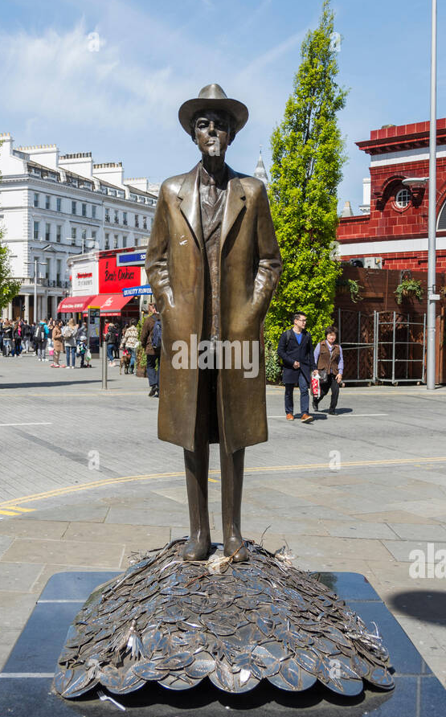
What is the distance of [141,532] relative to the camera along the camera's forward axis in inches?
261

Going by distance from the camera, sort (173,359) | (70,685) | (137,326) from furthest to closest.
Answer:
(137,326) > (173,359) > (70,685)

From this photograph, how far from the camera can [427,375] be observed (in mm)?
22790

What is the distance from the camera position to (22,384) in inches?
870

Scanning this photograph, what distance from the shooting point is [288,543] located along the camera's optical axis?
638cm

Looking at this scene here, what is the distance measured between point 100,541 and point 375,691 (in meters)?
3.56

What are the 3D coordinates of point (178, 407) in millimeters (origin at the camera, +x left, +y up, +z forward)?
(203, -228, 3730)

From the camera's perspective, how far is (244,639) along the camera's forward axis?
3.15 metres

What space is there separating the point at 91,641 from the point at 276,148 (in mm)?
20110

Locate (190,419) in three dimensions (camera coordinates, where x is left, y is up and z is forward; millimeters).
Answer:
(147, -278, 3703)

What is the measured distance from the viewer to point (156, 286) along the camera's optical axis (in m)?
3.84

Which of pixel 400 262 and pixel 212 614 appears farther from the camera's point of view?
pixel 400 262

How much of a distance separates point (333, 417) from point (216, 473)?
6785 mm

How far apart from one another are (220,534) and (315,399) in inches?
370

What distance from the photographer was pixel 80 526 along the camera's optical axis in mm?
6812

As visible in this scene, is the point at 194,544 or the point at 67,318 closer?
the point at 194,544

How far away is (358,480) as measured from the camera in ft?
30.5

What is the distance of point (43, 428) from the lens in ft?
43.7

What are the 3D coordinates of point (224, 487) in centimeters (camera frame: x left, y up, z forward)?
(-1, -63, 394)

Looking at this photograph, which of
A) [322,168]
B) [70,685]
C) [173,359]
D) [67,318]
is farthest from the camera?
[67,318]

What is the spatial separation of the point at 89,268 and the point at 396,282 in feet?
59.6

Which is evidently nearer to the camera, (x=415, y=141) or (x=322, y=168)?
(x=322, y=168)

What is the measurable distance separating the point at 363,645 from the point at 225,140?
7.58 feet
